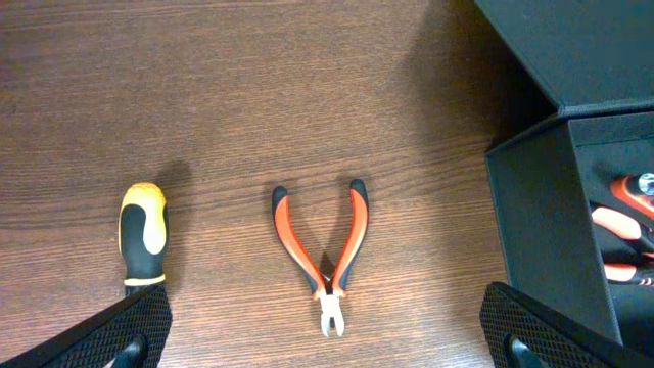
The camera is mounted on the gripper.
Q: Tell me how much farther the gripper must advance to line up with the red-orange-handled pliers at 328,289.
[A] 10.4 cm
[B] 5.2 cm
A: A
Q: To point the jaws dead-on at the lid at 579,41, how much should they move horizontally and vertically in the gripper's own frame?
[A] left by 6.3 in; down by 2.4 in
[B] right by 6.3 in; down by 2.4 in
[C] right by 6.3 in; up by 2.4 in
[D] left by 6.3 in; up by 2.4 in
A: C
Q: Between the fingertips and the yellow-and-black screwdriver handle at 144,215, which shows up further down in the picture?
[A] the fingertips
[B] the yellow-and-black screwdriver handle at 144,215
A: A
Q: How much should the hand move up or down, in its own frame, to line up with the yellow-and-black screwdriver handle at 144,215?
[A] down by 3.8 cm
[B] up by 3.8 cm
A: A
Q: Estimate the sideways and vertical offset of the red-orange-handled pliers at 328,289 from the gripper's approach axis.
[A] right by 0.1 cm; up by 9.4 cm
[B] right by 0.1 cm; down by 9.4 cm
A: B
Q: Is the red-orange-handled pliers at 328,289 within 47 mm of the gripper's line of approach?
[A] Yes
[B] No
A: B
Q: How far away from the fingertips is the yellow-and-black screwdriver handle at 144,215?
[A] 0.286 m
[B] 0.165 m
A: B
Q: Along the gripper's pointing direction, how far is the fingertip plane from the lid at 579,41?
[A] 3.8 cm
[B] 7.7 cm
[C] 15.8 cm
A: C
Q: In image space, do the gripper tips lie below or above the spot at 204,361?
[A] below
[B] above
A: B
